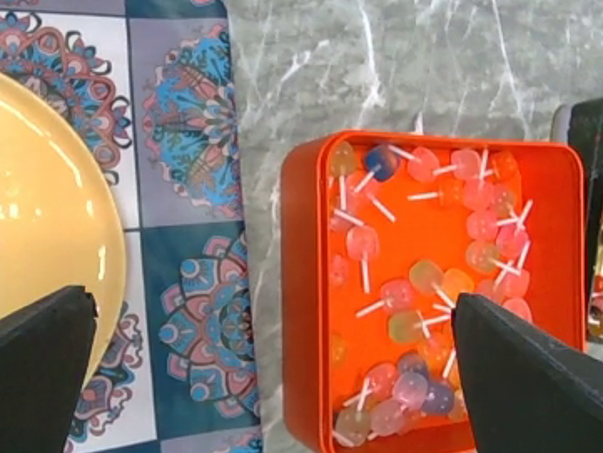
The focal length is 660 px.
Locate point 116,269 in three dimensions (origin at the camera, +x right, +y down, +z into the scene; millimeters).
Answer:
(-97, 23, 341)

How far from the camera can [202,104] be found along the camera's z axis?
1.206 feet

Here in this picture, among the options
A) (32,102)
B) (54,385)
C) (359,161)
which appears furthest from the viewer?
(359,161)

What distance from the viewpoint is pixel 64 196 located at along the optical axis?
13.10 inches

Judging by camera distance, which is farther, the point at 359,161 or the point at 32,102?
the point at 359,161

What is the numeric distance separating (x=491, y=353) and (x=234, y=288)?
0.26 meters

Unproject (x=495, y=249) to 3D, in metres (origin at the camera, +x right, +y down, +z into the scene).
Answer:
(0.132, 0.016, 0.445)

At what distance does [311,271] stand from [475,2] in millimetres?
235

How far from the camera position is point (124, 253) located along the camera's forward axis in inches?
13.41

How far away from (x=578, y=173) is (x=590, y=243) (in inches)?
1.91

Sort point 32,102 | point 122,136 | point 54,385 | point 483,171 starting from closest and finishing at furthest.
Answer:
point 54,385
point 32,102
point 122,136
point 483,171

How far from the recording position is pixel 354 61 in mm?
414

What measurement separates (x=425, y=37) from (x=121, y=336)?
0.890 ft

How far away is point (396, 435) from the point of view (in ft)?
1.31

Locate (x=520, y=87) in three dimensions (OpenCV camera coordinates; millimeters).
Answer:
(157, -99, 468)

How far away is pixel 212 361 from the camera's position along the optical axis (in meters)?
0.37

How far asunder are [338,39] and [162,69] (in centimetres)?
11.4

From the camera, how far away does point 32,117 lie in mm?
326

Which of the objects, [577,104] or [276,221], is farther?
[577,104]

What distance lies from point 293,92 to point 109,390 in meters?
0.20

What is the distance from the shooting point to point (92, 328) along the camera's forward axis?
0.15m

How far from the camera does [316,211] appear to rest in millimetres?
346

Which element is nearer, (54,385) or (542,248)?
(54,385)
